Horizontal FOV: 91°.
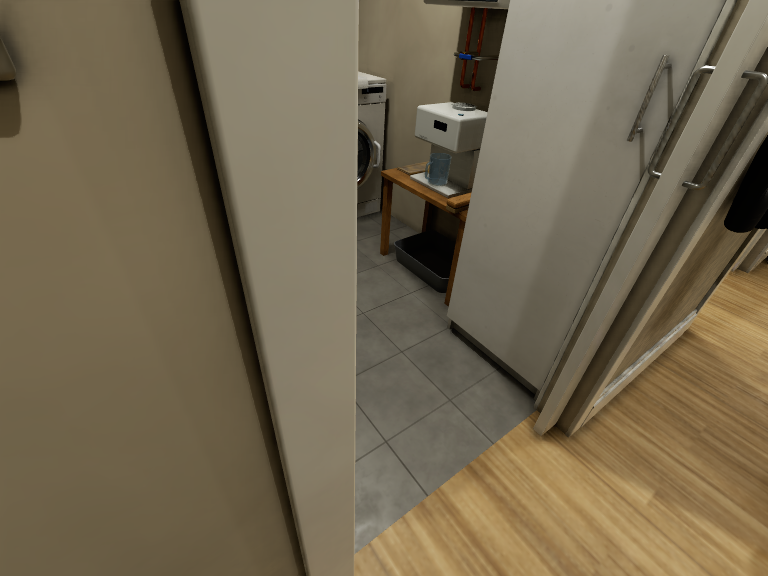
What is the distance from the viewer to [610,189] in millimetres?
958

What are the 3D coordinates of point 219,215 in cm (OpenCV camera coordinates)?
(-8.7, -3.8, 19.8)

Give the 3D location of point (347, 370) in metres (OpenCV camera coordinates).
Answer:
(-0.030, 0.069, 0.312)

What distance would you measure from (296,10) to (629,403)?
5.669ft

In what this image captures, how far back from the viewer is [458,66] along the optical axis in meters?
1.804

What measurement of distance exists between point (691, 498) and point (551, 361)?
0.574 meters

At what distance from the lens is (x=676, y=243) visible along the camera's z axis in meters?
0.870

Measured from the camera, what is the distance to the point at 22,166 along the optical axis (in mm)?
143

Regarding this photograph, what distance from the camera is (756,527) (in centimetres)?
111.5

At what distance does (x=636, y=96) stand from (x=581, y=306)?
0.557 metres

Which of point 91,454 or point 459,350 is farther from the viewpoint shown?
point 459,350

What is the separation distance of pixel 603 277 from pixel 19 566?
1.177m

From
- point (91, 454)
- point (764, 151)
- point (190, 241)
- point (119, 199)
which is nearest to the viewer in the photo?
point (119, 199)

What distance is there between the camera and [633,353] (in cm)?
130.6

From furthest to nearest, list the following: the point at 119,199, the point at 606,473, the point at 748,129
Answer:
the point at 606,473 → the point at 748,129 → the point at 119,199

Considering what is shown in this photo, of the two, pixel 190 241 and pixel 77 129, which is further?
pixel 190 241

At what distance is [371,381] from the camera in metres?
1.476

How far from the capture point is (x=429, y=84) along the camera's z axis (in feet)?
6.521

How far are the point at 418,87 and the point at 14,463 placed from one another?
2.244 metres

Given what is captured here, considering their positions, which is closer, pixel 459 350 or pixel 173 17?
pixel 173 17

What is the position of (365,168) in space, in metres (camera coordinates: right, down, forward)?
(-0.117, -0.756, 2.366)

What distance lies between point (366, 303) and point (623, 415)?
115.9 centimetres

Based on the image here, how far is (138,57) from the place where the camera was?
147 millimetres
